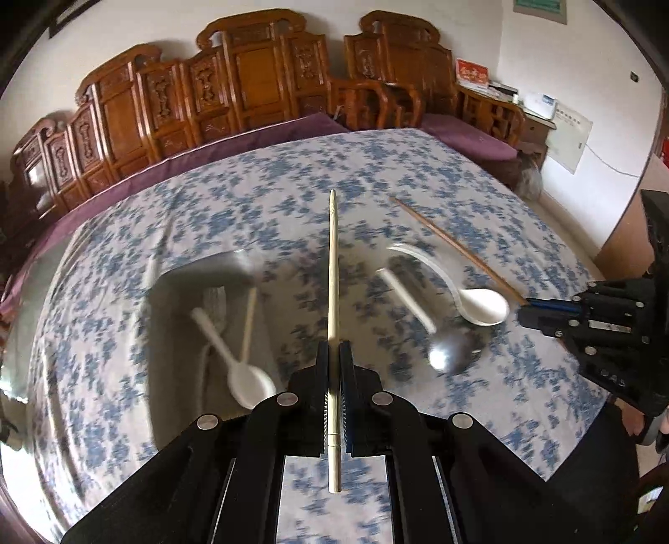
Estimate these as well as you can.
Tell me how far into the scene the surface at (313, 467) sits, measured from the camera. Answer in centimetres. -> 18.0
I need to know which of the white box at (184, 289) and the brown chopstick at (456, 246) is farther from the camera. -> brown chopstick
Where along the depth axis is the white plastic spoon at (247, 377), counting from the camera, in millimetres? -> 215
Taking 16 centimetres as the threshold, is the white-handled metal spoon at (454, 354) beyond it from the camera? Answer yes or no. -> yes
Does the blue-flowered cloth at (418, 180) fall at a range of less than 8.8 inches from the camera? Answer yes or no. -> no
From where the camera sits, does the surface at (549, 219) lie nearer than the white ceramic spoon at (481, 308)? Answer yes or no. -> no
